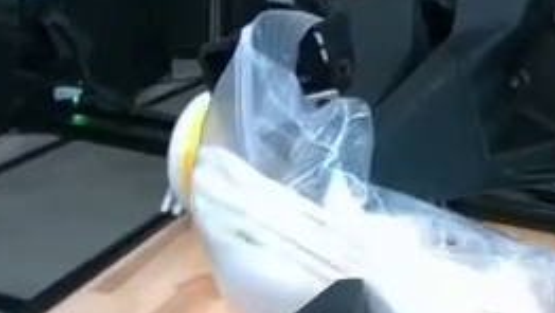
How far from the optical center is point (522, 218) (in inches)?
23.57

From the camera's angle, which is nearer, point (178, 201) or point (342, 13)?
point (342, 13)

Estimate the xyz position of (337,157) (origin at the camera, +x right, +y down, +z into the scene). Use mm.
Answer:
(11, 0, 125)

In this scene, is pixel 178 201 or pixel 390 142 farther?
pixel 178 201

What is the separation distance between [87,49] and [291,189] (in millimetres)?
717

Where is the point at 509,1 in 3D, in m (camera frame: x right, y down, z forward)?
(0.052, -0.035, 0.149)

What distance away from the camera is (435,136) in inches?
5.41

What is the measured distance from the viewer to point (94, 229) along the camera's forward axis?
2339mm

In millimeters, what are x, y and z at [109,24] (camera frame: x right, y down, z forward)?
(-688, -556, 3148)

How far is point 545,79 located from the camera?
15.4 cm

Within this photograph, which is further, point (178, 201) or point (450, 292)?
point (178, 201)

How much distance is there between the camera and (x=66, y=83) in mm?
803

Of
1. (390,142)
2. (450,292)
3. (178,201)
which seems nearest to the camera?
(450,292)

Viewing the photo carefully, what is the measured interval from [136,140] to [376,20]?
624 millimetres

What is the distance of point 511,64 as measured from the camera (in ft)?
0.503

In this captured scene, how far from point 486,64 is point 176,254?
1.452 ft

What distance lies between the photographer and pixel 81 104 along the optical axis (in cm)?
81.3

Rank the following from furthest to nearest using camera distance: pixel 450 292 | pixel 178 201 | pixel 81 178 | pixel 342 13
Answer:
pixel 81 178 → pixel 178 201 → pixel 342 13 → pixel 450 292

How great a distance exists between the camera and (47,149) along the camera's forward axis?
9.887ft

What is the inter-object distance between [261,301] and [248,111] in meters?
0.036

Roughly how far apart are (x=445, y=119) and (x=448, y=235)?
1.42 inches

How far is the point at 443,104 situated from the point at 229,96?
0.042 meters

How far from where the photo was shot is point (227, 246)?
0.120 metres
